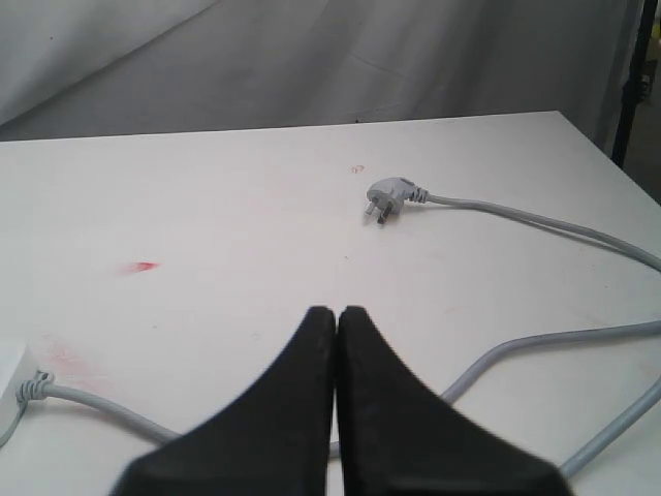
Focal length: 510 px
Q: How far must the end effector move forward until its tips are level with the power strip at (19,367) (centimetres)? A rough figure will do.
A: 17cm
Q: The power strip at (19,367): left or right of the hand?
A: left
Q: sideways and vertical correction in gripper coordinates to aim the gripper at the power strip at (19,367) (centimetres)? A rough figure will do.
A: left 19cm / down 12cm
